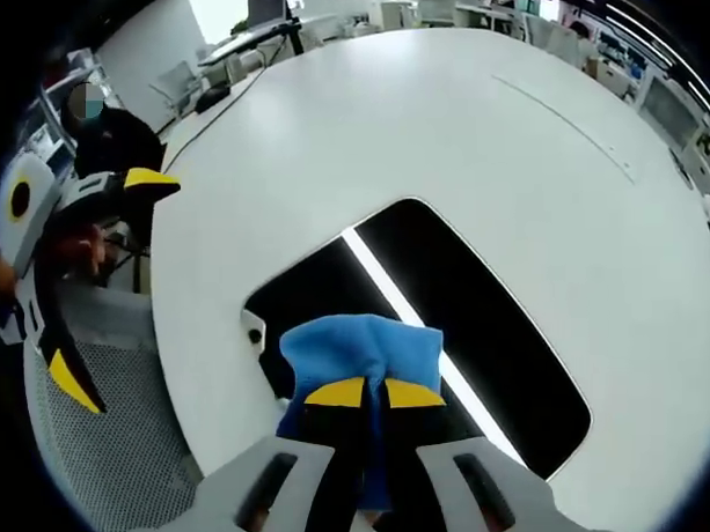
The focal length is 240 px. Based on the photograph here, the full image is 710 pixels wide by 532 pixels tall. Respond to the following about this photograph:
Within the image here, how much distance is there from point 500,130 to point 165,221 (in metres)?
0.42

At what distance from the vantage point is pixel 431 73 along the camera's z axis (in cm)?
29.3

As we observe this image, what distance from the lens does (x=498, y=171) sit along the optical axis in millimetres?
184

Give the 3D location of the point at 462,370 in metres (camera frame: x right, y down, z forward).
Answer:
(0.062, 0.060, 0.123)

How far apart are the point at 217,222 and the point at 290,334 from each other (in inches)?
6.14

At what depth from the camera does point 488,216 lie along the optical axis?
0.548ft

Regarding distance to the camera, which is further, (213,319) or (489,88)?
(489,88)

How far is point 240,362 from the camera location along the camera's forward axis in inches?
6.04

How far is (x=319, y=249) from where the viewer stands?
174mm

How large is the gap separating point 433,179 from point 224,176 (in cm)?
23.4

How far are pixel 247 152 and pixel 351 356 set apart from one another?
272 mm

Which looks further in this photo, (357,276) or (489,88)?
(489,88)

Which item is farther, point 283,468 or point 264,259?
point 264,259

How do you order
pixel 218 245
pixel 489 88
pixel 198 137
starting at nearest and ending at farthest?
pixel 218 245 → pixel 489 88 → pixel 198 137

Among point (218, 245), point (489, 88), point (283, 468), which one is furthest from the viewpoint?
point (489, 88)

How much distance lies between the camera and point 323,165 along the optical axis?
22.0 cm

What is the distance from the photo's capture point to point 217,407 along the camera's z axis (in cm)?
14.1

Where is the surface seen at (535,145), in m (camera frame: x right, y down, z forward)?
(0.200, -0.137, 0.194)

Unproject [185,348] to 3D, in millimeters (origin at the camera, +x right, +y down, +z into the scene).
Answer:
(-146, 70, 165)

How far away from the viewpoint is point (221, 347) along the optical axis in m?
0.16

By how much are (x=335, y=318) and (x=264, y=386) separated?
0.240 ft

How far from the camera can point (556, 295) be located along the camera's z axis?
0.13m

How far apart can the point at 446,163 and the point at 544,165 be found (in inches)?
4.47
